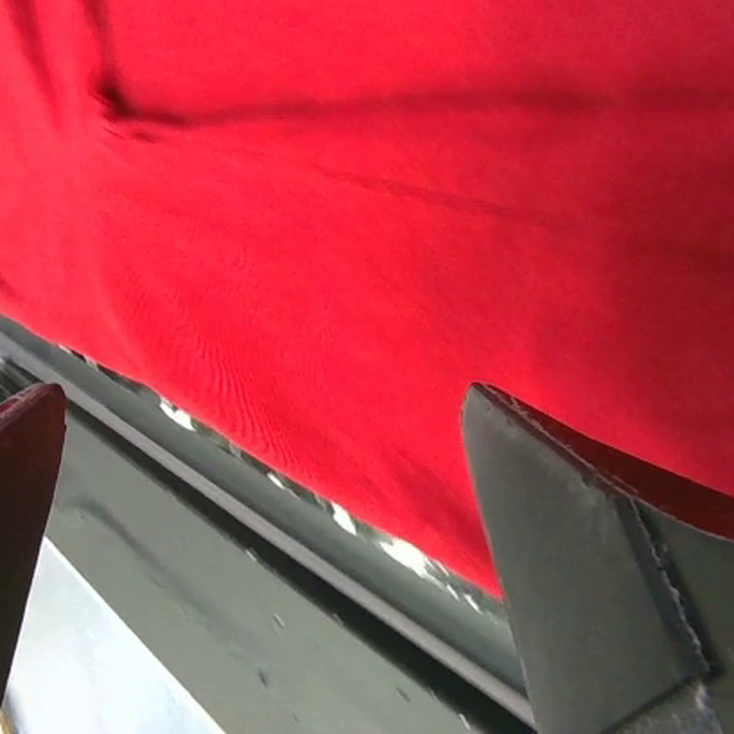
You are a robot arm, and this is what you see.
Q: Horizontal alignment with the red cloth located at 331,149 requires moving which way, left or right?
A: Right
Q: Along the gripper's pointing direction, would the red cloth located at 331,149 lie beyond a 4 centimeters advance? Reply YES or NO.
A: YES
